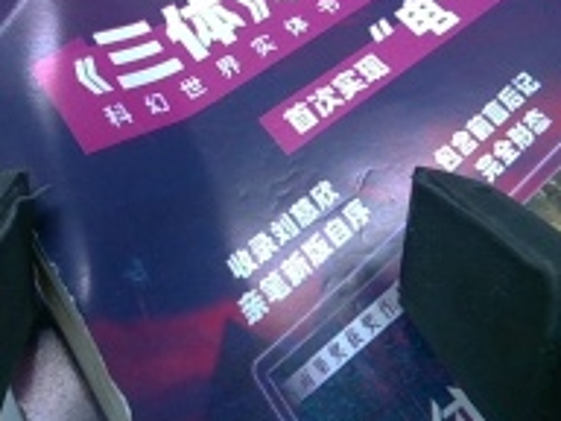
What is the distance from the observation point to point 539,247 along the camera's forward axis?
79mm

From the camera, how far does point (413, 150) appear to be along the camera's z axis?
0.399 ft

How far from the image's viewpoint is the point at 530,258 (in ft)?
0.252

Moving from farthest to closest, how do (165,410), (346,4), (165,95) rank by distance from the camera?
(346,4)
(165,95)
(165,410)

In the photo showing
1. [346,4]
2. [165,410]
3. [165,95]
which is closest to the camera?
[165,410]

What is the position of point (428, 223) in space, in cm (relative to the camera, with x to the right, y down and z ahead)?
(2.0, 0.2, 9.4)

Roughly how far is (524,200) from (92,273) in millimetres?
74

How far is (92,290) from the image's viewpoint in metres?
0.090

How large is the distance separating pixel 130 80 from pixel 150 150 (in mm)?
21

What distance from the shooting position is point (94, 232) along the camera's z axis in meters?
0.095

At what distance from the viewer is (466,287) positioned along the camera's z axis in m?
0.087

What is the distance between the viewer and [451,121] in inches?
5.07

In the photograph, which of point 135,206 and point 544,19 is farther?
point 544,19

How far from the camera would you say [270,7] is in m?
0.150

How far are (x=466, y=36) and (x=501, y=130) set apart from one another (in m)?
0.030

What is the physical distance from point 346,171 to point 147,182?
0.035 metres

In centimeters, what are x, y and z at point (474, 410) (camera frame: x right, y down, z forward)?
(2.6, 2.7, 9.5)

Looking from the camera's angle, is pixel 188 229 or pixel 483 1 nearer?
pixel 188 229

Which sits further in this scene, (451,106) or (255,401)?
(451,106)

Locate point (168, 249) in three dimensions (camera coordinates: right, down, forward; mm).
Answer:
(-17, 6, 97)

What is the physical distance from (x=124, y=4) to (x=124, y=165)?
2.14 inches

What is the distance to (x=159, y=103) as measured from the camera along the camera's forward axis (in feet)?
0.390
